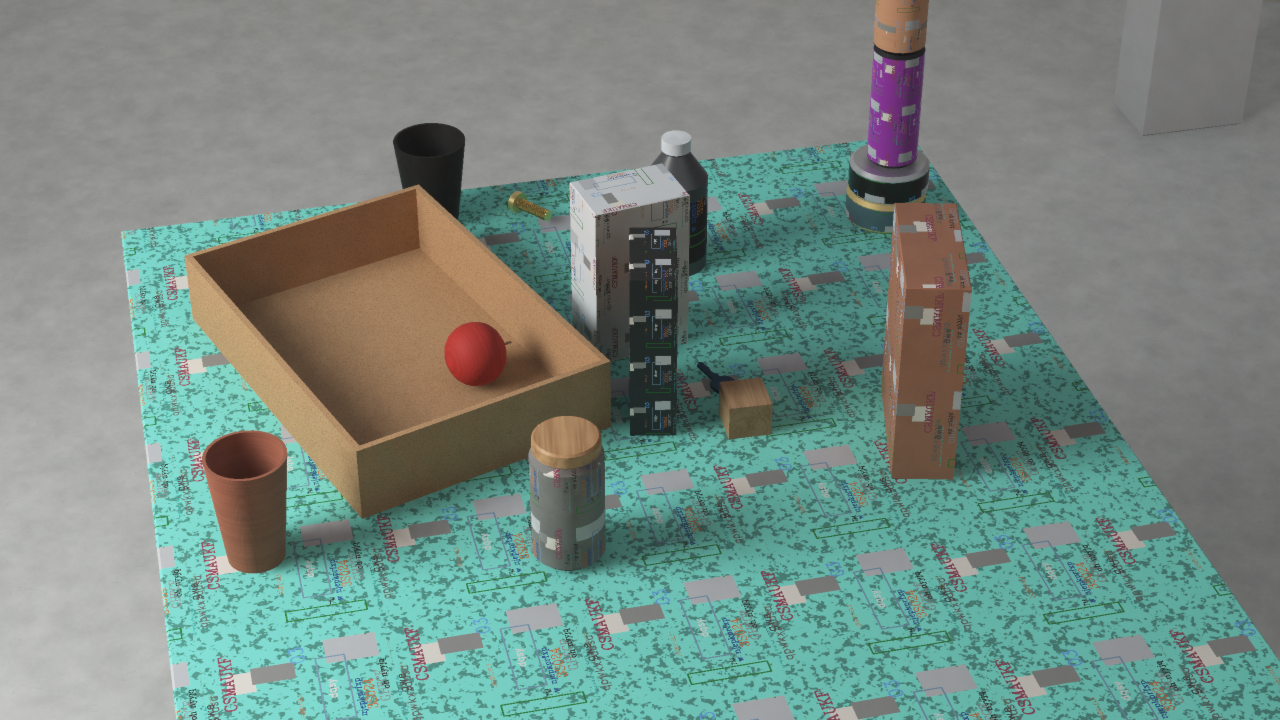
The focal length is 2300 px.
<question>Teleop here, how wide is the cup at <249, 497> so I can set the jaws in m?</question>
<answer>about 0.06m</answer>
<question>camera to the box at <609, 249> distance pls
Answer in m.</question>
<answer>about 2.17m</answer>
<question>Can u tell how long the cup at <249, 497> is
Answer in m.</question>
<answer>about 0.12m</answer>
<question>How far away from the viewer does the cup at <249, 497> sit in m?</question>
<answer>about 1.92m</answer>
